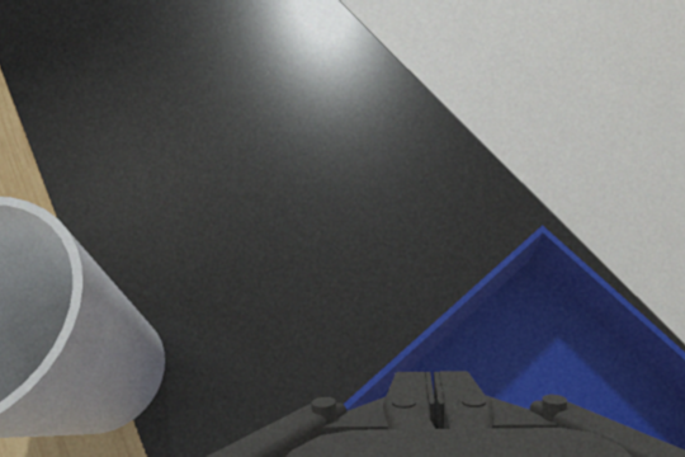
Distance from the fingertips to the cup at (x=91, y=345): 127 mm.
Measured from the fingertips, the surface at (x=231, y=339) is 170 mm away.
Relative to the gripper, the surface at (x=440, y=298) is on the right.
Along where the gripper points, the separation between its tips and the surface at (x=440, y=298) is 150 mm.
